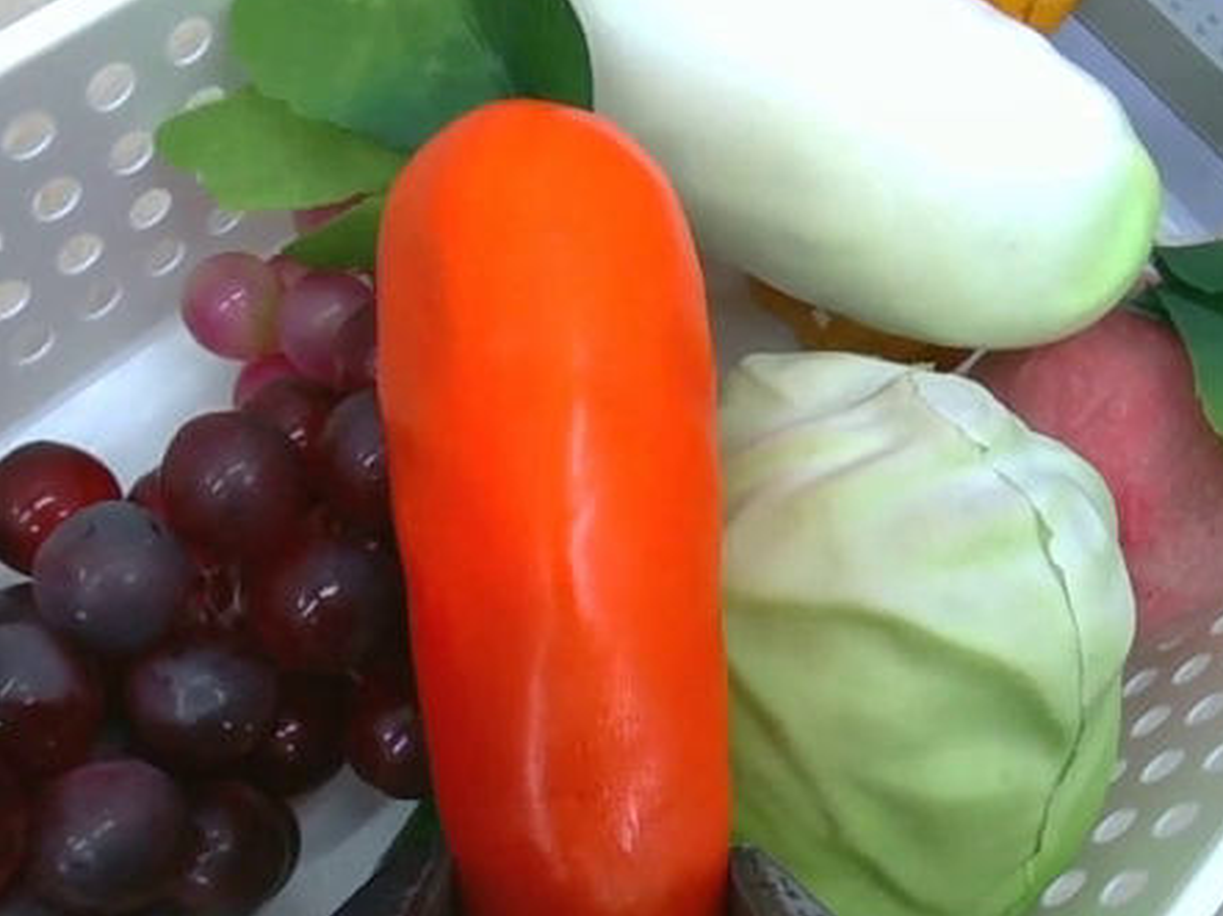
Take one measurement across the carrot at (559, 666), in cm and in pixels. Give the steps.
Physical size ≈ 3.5 cm
Edges: (418, 676), (724, 655)
Size in the image = √((724 − 418)² + (676 − 655)²) = 307 px
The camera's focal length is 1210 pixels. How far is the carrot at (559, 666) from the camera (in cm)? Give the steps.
Distance = focal length × physical size ÷ size in the image = 1210 × 3.5 ÷ 307 = 13.8 cm
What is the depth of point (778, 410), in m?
0.173
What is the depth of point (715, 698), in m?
0.136
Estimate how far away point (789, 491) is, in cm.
16.2
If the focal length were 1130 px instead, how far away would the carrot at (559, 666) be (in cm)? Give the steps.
Distance = focal length × physical size ÷ size in the image = 1130 × 3.5 ÷ 307 = 12.9 cm
